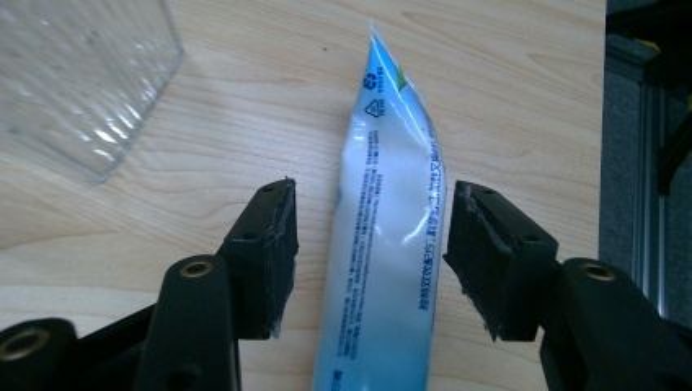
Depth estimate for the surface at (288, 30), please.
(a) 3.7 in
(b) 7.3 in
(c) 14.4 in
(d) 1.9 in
b
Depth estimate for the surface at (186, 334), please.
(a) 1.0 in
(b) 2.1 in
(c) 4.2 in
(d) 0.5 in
b
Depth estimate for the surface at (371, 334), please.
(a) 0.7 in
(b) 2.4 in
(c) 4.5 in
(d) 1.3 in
c
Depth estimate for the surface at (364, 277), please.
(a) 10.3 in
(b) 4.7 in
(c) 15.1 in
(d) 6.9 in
b
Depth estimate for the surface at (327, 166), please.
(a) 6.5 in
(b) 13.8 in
a
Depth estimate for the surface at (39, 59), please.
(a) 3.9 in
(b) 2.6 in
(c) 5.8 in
a
